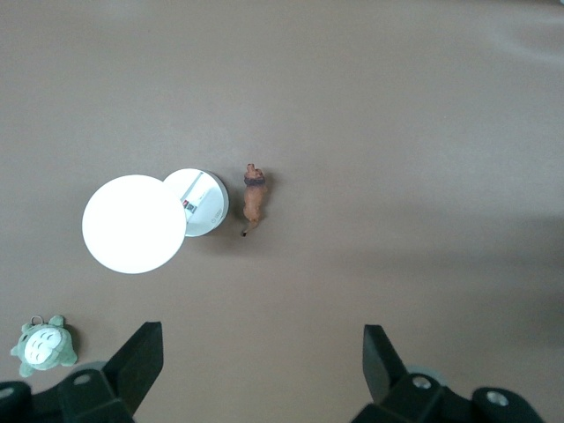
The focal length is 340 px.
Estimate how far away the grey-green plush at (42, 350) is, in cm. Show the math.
True span ≈ 8.7 cm
Edge pixels: (35, 324), (48, 369)
Span in the image = √((48 - 35)² + (369 - 324)²) = 47 px
Depth = focal length · true span / span in the image = 340 · 8.7 / 47 = 62.9 cm
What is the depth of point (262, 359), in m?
0.640
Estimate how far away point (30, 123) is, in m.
0.621
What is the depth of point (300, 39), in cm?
57.7
